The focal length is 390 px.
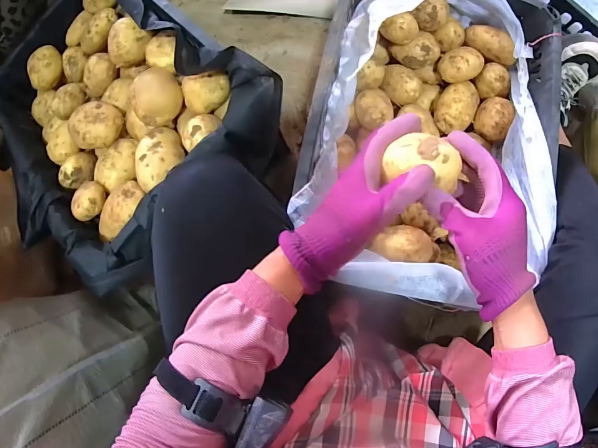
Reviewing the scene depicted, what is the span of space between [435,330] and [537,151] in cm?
39.3

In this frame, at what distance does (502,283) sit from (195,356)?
257 mm

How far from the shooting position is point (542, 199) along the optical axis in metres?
0.430

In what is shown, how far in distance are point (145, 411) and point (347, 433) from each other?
21.0cm

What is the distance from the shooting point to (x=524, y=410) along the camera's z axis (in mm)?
256

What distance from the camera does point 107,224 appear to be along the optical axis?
1.677 feet

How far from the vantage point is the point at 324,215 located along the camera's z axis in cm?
31.1

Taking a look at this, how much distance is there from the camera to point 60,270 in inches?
28.87

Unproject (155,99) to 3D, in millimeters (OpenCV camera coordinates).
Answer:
(-210, -186, 511)

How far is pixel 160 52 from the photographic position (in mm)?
511

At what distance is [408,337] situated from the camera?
26.92 inches

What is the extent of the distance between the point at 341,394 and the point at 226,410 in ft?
0.476

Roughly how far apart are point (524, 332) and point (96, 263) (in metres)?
0.506

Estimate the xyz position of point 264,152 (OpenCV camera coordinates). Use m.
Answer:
(-0.044, -0.089, 0.473)

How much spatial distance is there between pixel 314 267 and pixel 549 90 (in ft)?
1.433

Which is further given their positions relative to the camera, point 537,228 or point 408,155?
point 537,228

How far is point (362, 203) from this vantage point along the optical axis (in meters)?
0.297

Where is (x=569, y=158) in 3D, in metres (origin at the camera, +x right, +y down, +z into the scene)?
(0.409, -0.124, 0.486)

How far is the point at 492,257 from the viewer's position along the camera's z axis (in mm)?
276
